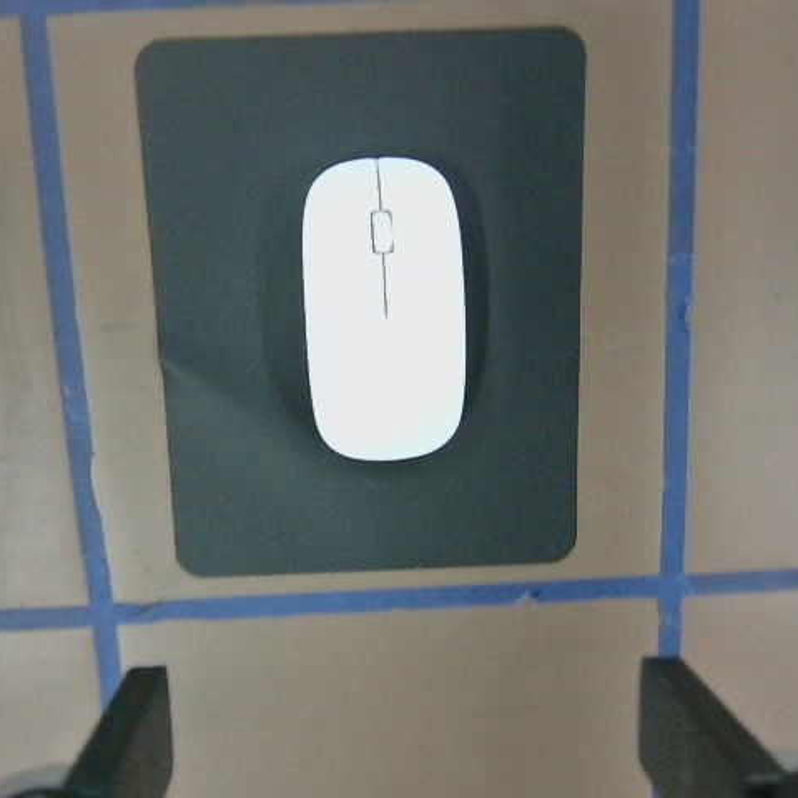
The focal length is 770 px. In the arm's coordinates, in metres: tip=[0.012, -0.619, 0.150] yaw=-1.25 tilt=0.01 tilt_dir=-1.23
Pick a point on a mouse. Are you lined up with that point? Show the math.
Mouse: at (381, 231)
Where the gripper would land: (367, 497)
Offset right in the image ≈ 0.007 m
Offset up in the image ≈ 0.105 m
Image right, in the arm's axes = (cos(yaw), sin(yaw)) = (cos(-1.25), sin(-1.25)) = (0.315, -0.949)
Image up, in the arm's axes = (-sin(yaw), cos(yaw)) = (0.949, 0.315)
Move = offset right * image right + offset up * image up = 0.007 * (0.315, -0.949) + 0.105 * (0.949, 0.315) = (0.102, 0.026) m
Goal = tip + move = (0.012, -0.619) + (0.102, 0.026) = (0.114, -0.593) m
Length of the move = sqrt(0.102^2 + 0.026^2) = 0.105 m
Lined up (within 0.02 m)? 0.105 >= 0.02, so no
